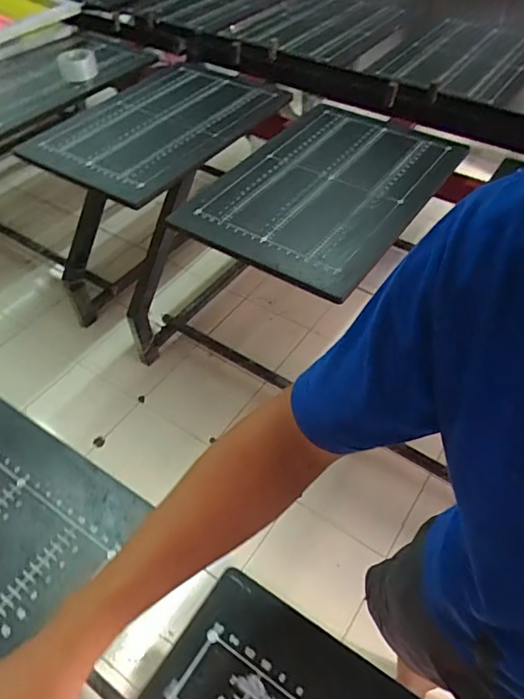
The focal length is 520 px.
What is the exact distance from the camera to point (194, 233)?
1037mm

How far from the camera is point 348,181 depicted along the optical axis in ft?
3.713

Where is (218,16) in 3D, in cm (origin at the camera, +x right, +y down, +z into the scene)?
(-14.7, -113.2, 175.4)

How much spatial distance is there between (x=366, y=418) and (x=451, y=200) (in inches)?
41.56

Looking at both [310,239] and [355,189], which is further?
[355,189]

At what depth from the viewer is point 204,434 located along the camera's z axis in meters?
1.812

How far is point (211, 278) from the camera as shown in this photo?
2272 millimetres

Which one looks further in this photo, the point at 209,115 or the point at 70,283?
the point at 70,283

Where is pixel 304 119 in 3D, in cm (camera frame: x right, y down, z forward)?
(10.8, -58.4, 131.0)

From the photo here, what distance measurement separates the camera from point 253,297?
2.222m

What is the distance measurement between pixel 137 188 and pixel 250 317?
1.053m

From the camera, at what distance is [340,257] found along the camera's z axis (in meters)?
0.957

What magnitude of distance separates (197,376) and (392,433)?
1.592m

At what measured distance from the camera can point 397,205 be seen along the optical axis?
1.070m

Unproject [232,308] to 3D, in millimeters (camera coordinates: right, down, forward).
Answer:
(-124, -172, 2155)

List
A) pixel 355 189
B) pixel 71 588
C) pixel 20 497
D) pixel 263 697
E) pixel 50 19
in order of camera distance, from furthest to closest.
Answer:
pixel 50 19 → pixel 355 189 → pixel 20 497 → pixel 71 588 → pixel 263 697

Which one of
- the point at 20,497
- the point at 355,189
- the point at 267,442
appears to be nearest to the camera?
the point at 267,442

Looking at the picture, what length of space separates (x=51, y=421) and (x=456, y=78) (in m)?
1.757

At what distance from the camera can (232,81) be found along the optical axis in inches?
58.63

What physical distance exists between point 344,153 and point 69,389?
131.4cm

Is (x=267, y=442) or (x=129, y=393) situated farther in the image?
(x=129, y=393)

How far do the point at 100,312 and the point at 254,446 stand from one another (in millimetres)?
1875

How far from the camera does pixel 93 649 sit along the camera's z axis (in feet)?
1.209
